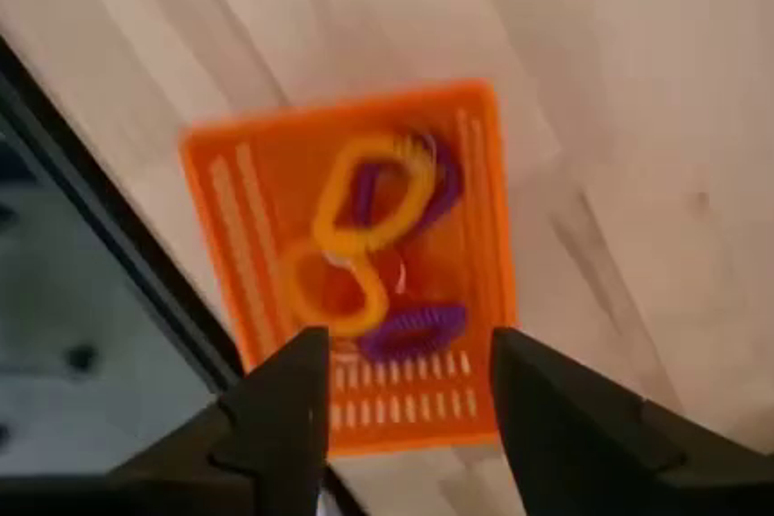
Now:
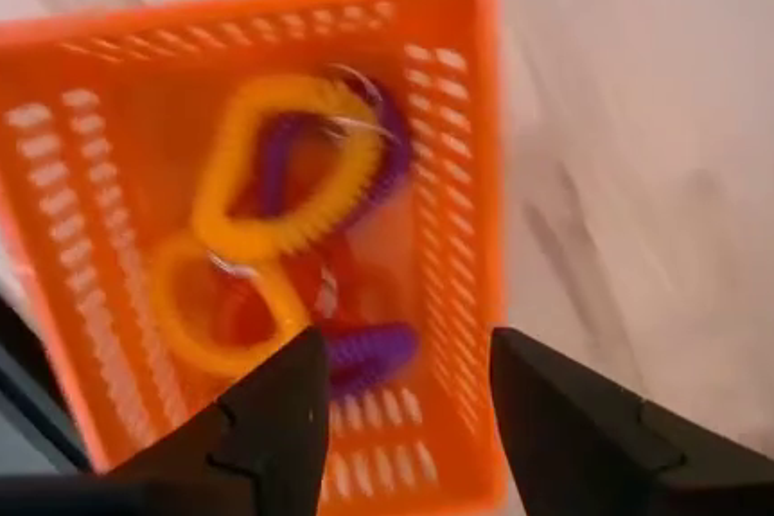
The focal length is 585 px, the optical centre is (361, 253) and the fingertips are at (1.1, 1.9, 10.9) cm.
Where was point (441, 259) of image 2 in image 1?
[480, 258]
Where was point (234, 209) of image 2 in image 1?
[338, 222]
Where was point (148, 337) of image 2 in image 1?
[280, 304]
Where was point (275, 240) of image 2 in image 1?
[365, 243]
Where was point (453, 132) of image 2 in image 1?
[480, 173]
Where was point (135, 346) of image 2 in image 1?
[273, 309]
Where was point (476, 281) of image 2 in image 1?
[497, 279]
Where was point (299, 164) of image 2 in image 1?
[382, 192]
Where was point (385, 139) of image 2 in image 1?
[437, 177]
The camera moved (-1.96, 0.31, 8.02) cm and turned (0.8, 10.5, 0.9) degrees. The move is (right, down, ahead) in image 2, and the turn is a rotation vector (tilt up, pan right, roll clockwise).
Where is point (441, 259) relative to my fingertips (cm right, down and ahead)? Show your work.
In image 1: (480, 258)
Lens distortion: small
With the camera's turn undone = (480, 258) rotated by (-0.8, -10.5, -0.9) degrees = (371, 265)
Parallax in x = 371 - 441 = -70 px
Pixels from centre = 371 - 361 = 10 px
Depth = (focal length * move right - pixels from centre * move ahead) / parallax = (585 * (-1.96) - 10 * 8.02) / (-70) = (-1146.6 - 80.2) / (-70) = -1226.8 / (-70) = 17.5 cm
Right of the camera = (x - centre x) * depth / focal length = (441 - 361) * 17.5 / 585 = 2.4 cm
Down from the camera = (y - centre y) * depth / focal length = (259 - 253) * 17.5 / 585 = 0.2 cm
Offset = (right, down, depth) - fingertips = (2.4, 0.2, 17.5) - (1.1, 1.9, 10.9) = (1.3, -1.7, 6.6) cm
Between the fingers? no
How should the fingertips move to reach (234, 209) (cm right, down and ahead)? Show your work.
In image 1: (338, 222)
Lens distortion: small
With the camera's turn undone = (338, 222) rotated by (-0.8, -10.5, -0.9) degrees = (228, 231)
Parallax in y = 231 - 209 = 22 px
Pixels from centre = 231 - 253 = -22 px
Depth = (focal length * move down - pixels from centre * move ahead) / parallax = (585 * 0.31 - (-22) * 8.02) / 22 = (181.35 - (-176.44)) / 22 = 357.79 / 22 = 16.3 cm
Right of the camera = (x - centre x) * depth / focal length = (234 - 361) * 16.3 / 585 = -3.5 cm
Down from the camera = (y - centre y) * depth / focal length = (209 - 253) * 16.3 / 585 = -1.2 cm
Offset = (right, down, depth) - fingertips = (-3.5, -1.2, 16.3) - (1.1, 1.9, 10.9) = (-4.6, -3.1, 5.4) cm
Between the fingers? no
